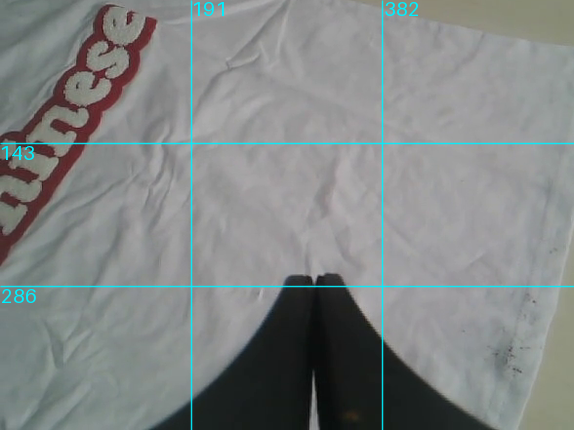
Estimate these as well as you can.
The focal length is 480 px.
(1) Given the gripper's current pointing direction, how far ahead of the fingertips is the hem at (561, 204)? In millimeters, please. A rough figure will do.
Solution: 228
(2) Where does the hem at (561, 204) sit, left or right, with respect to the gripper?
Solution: right
